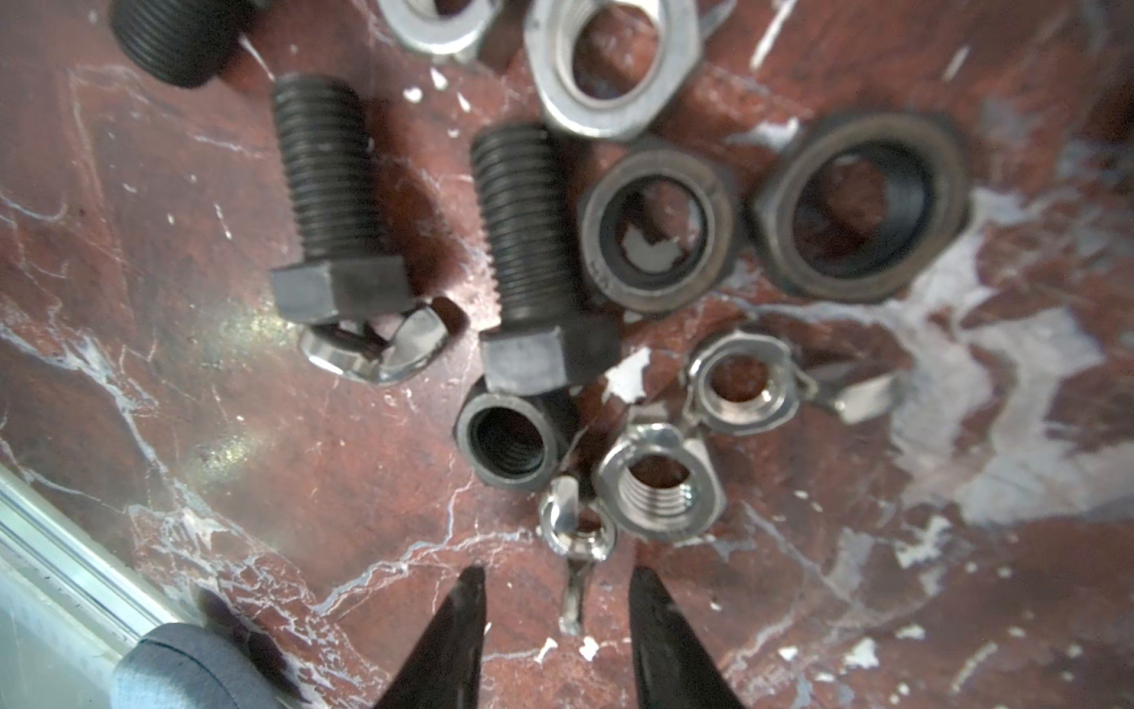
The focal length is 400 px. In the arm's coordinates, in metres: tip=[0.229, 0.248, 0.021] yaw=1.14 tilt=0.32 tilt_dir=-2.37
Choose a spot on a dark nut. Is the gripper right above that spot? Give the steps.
Dark nut: pixel (514, 434)
Going straight down, the gripper lands at: (553, 574)
Error right in the image ≈ -0.010 m
Error up in the image ≈ 0.034 m
Image right, in the arm's axes = (cos(yaw), sin(yaw)) = (cos(1.14), sin(1.14)) = (0.418, 0.909)
Image up, in the arm's axes = (-sin(yaw), cos(yaw)) = (-0.909, 0.418)
Move = error right × image right + error up × image up = -0.010 × (0.418, 0.909) + 0.034 × (-0.909, 0.418) = (-0.035, 0.005) m
Target = tip + move = (0.229, 0.248) + (-0.035, 0.005) = (0.194, 0.253) m
Length of the move = √((-0.035)² + 0.005²) = 0.035 m
Lined up (within 0.02 m)? 0.035 ≥ 0.02, so no
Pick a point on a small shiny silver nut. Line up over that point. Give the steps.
Small shiny silver nut: pixel (730, 417)
Going straight down, the gripper lands at: (553, 574)
Error right in the image ≈ 0.034 m
Error up in the image ≈ 0.043 m
Image right, in the arm's axes = (cos(yaw), sin(yaw)) = (cos(1.14), sin(1.14)) = (0.418, 0.909)
Image up, in the arm's axes = (-sin(yaw), cos(yaw)) = (-0.909, 0.418)
Move = error right × image right + error up × image up = 0.034 × (0.418, 0.909) + 0.043 × (-0.909, 0.418) = (-0.025, 0.049) m
Target = tip + move = (0.229, 0.248) + (-0.025, 0.049) = (0.204, 0.297) m
Length of the move = √((-0.025)² + 0.049²) = 0.055 m
Lined up to begin with (within 0.02 m)? 0.055 ≥ 0.02, so no
